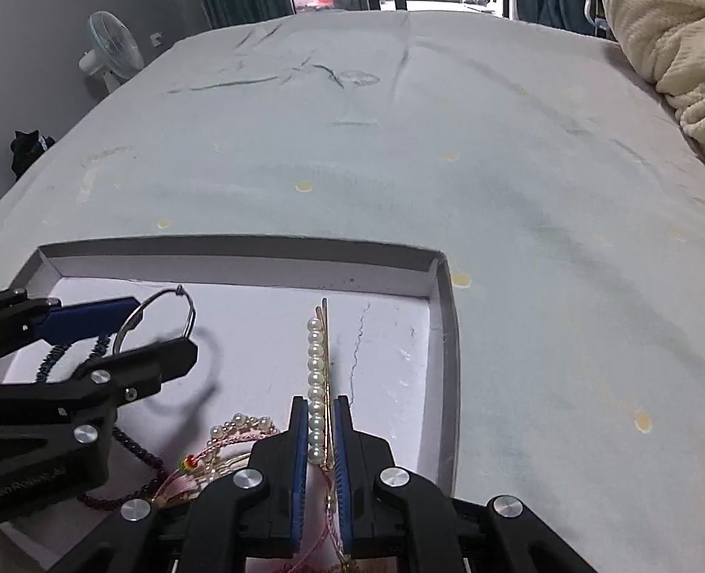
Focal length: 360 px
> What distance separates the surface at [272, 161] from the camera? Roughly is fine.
28 centimeters
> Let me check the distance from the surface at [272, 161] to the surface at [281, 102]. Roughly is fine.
13 centimeters
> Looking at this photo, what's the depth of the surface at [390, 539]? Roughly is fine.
6 centimeters
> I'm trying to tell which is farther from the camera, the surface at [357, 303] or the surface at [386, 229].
The surface at [386, 229]
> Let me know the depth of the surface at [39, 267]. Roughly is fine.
20 centimeters
